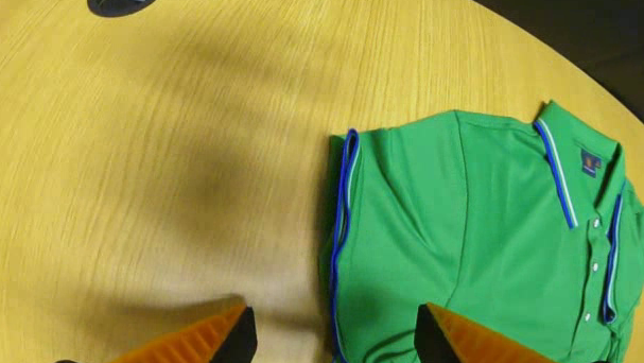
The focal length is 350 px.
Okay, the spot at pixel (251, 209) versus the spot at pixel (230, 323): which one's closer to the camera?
the spot at pixel (230, 323)

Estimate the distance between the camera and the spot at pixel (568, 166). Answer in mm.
229mm

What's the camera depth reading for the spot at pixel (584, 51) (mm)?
268mm

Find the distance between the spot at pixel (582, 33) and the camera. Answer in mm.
243mm

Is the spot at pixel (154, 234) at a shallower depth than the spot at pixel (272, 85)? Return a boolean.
true

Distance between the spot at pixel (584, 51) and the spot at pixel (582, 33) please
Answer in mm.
34mm

